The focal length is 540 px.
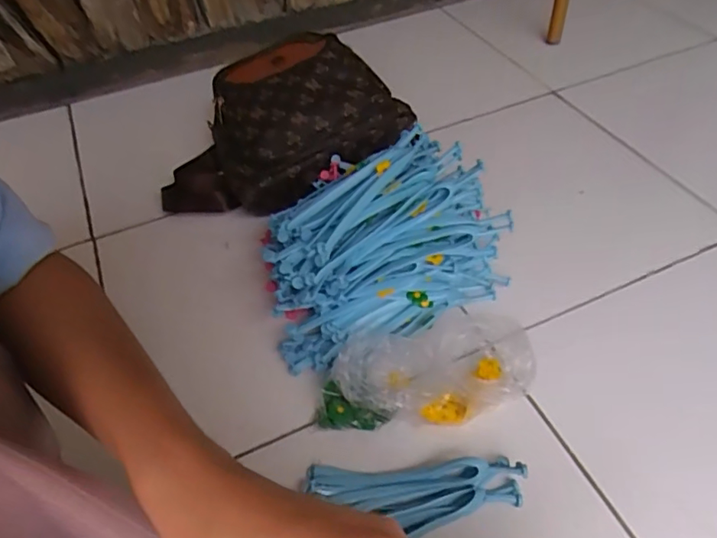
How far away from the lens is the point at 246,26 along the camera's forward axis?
100.5cm

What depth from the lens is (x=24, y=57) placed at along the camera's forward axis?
0.887 metres

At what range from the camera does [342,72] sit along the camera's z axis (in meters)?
0.712

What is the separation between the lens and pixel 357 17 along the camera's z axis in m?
1.066

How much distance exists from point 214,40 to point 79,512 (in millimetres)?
945

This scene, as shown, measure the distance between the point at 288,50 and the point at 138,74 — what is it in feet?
1.206

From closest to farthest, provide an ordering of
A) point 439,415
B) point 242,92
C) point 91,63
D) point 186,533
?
point 186,533, point 439,415, point 242,92, point 91,63

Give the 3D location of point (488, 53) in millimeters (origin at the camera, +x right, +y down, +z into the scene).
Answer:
(258, -425, 1065)

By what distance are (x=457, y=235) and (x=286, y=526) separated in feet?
1.399

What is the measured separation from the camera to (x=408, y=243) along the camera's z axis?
0.565 metres

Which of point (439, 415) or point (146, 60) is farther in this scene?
point (146, 60)

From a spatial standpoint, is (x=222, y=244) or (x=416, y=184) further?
(x=222, y=244)

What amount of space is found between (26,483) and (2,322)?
7.9 cm

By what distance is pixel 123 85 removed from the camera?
978mm

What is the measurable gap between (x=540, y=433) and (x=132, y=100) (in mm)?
888

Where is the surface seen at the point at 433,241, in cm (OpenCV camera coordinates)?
(7.8, -2.9, 56.0)

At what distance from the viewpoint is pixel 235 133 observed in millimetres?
731

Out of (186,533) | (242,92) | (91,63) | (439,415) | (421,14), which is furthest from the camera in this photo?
(421,14)

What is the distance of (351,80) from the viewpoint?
0.704 m

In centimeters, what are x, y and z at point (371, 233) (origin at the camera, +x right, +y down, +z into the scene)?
(1.4, -3.7, 56.7)

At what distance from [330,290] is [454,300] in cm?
15.2

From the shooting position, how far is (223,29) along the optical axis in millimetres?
998

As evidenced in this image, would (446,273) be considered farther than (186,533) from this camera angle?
Yes
